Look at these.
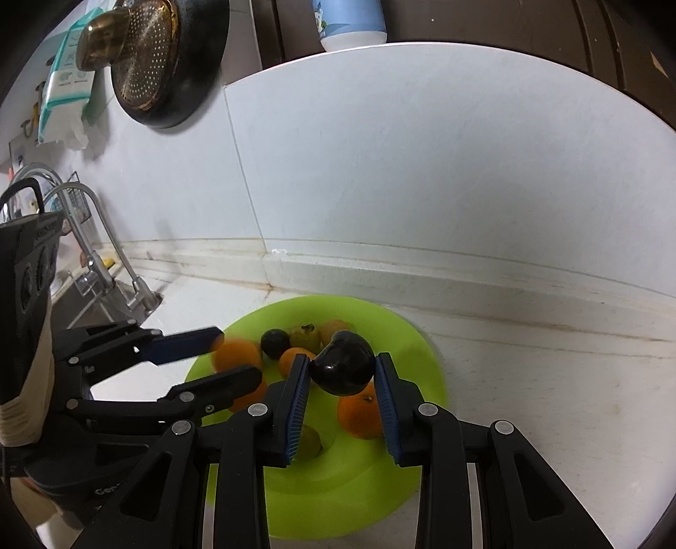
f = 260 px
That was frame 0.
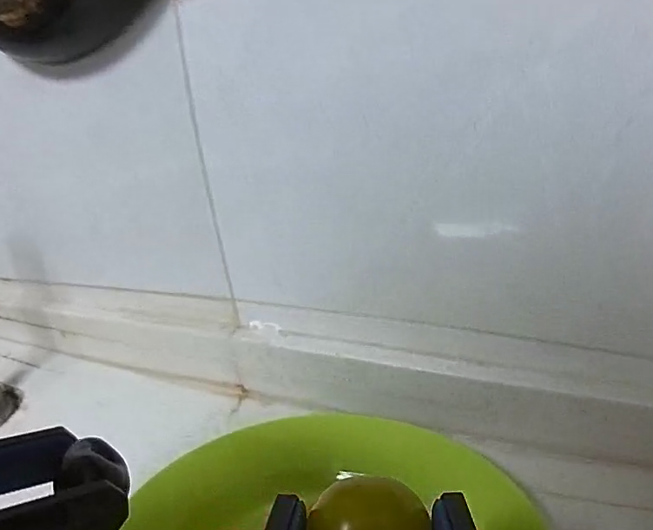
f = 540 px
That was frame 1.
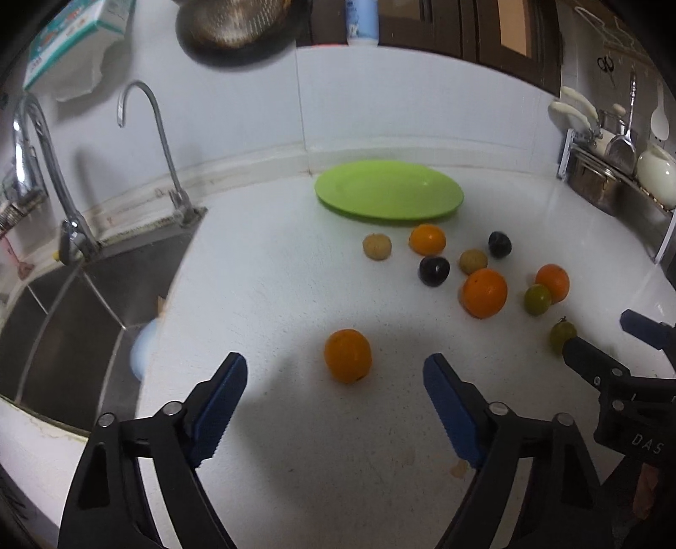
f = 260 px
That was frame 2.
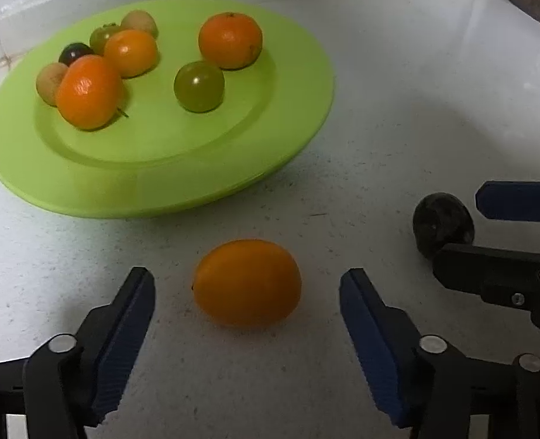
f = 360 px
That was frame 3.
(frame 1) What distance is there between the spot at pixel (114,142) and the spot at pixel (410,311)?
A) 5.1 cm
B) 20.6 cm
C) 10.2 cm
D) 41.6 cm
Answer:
B
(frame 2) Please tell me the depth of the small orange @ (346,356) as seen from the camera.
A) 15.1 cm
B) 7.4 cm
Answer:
A
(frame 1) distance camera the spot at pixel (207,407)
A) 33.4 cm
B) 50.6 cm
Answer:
A
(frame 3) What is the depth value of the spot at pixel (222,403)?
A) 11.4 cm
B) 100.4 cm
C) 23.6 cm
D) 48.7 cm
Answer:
A
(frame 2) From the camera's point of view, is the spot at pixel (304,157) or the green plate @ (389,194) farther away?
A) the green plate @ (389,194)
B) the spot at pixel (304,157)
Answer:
B
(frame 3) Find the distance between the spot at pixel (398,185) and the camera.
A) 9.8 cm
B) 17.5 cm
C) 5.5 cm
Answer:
B
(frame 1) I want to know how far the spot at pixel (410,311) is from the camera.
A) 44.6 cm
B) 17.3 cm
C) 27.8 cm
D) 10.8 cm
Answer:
C
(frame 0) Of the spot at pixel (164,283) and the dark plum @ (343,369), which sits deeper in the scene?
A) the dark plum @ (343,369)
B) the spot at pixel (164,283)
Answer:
B
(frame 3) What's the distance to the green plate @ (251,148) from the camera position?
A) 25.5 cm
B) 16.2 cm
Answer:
B
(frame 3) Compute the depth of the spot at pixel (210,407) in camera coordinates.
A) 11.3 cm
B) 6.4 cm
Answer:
A
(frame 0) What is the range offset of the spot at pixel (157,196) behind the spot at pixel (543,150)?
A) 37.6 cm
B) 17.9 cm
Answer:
B
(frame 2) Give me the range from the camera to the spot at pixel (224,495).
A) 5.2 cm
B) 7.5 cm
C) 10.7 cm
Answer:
C
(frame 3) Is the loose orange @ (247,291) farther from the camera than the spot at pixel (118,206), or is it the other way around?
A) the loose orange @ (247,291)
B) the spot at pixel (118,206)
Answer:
B
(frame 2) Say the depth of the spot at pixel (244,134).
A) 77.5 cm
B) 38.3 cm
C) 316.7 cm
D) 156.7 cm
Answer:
B
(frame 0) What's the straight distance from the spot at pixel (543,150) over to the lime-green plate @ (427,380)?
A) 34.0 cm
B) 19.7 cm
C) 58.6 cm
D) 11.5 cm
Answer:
B
